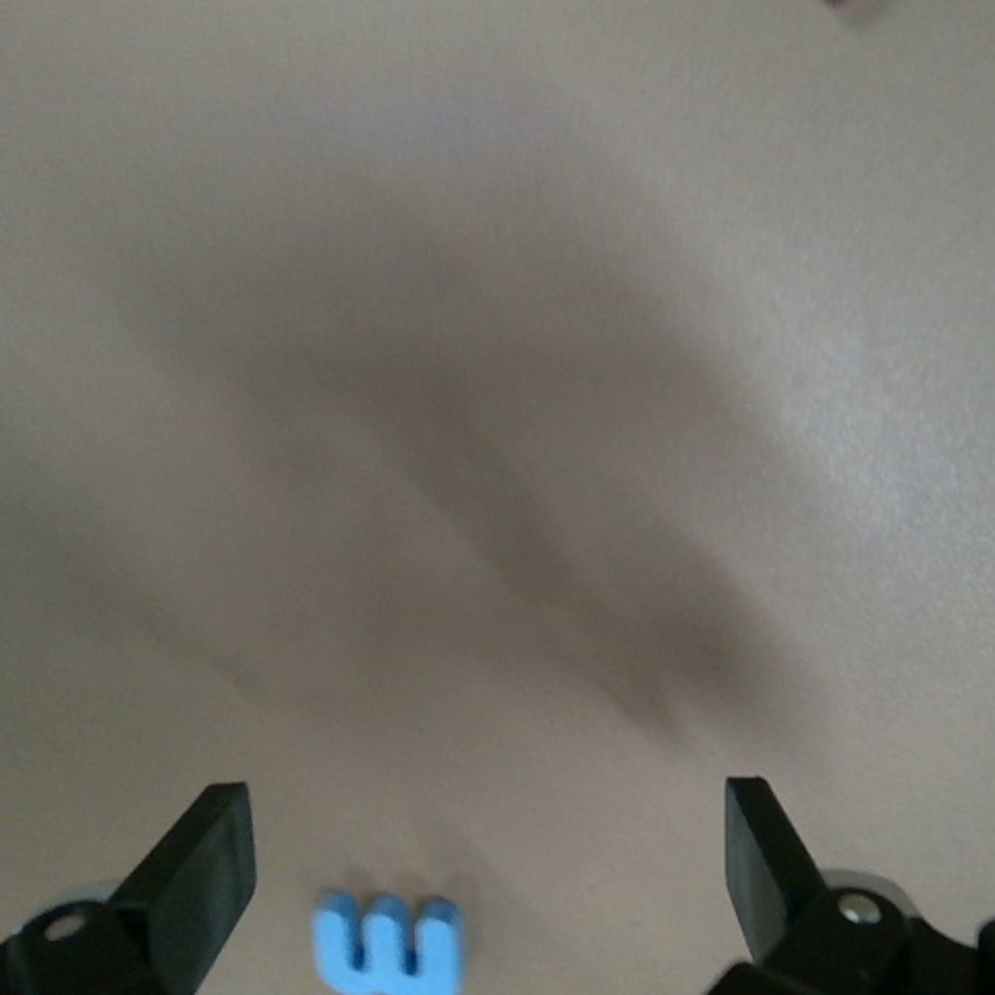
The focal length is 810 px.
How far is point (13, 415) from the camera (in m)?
0.20
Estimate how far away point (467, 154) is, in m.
0.17
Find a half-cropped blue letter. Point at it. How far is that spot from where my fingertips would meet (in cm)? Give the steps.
Where the fingertips would meet: pixel (490, 793), depth ≈ 16.4 cm
Half-cropped blue letter: pixel (384, 935), depth ≈ 19.7 cm
Forward = object depth − fingertip depth = 19.7 − 16.4 = 3.3 cm
Right of the fingertips ≈ -2.9 cm
Down from the fingertips ≈ 4.8 cm
Total distance = √(forward² + right² + down²) = √(3.3² + (-2.9)² + 4.8²) = 6.5 cm
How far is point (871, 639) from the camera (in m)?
0.18
